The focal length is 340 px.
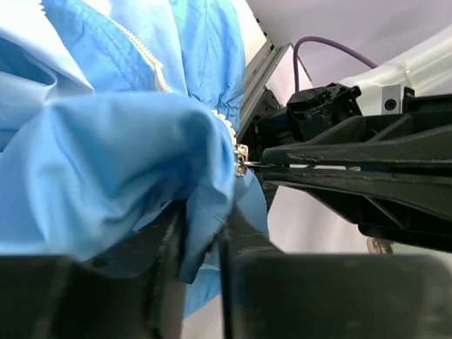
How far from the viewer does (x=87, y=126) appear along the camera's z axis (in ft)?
0.340

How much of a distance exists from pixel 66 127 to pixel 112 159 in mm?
17

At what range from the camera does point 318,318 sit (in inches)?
1.42

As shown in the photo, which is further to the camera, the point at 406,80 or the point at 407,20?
the point at 407,20

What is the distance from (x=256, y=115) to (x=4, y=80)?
38.3 cm

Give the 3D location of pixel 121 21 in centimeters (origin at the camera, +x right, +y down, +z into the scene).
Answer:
(-10.0, -14.2, 32.0)

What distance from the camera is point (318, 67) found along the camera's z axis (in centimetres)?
72.1

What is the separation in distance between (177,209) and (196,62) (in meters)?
0.305

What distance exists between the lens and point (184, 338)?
32.6cm

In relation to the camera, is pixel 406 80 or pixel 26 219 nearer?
pixel 26 219

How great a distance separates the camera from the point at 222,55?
1.429 feet

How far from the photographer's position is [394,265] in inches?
1.35

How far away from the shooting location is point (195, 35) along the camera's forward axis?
1.299 feet

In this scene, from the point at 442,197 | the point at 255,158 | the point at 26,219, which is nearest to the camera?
the point at 26,219

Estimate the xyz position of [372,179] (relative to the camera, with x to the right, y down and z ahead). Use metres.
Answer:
(0.052, 0.003, 0.123)

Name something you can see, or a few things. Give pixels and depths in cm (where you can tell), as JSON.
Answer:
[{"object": "pale zipper strip", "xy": [144, 47]}, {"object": "hem fabric", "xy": [119, 159], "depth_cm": 10.8}, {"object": "small metal zipper slider", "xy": [242, 159]}]

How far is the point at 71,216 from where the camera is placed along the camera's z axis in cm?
10.3

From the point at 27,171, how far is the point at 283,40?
0.680 metres
